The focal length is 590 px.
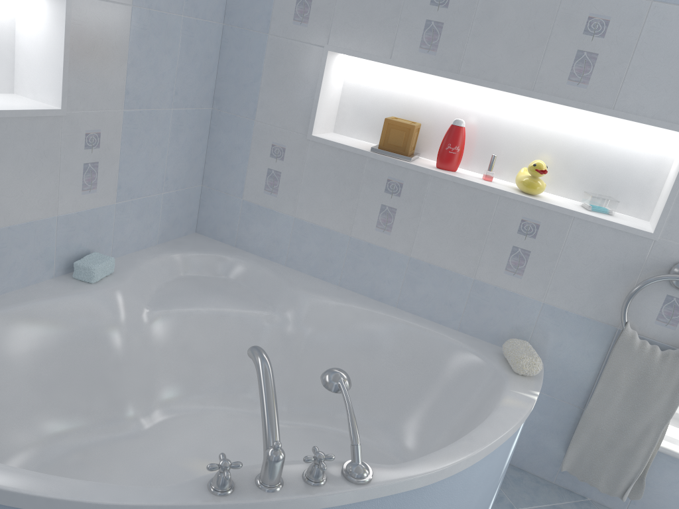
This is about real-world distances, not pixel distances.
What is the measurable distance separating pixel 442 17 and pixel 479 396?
4.26 ft

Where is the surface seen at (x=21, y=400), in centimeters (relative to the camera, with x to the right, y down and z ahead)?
(-94, 43, 175)

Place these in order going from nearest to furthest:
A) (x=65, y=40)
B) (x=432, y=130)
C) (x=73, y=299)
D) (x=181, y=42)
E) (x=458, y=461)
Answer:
(x=458, y=461), (x=65, y=40), (x=73, y=299), (x=181, y=42), (x=432, y=130)

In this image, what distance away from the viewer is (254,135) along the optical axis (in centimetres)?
238

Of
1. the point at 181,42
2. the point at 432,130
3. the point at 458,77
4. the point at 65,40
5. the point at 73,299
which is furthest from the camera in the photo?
the point at 432,130

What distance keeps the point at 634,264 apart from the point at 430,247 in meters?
0.68

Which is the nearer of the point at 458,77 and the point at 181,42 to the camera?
the point at 458,77

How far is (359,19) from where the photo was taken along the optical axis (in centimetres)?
210

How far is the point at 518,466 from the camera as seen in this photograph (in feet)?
7.40

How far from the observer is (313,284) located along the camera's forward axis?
2.35 m

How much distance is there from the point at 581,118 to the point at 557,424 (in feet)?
3.63

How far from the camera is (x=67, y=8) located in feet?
5.46

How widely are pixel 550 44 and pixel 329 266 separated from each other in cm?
113

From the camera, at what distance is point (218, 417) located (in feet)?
6.98

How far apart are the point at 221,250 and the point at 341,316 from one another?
2.03 ft

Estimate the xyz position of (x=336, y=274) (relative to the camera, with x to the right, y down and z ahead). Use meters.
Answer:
(-0.01, 0.08, 2.38)

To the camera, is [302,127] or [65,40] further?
[302,127]

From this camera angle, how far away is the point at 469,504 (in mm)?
1699

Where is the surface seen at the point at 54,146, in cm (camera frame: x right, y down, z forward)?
(-86, -33, 178)

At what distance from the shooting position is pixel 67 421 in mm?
1850

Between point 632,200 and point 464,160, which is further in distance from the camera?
point 464,160

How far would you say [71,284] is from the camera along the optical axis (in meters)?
1.93

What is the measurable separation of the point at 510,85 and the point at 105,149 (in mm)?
1368
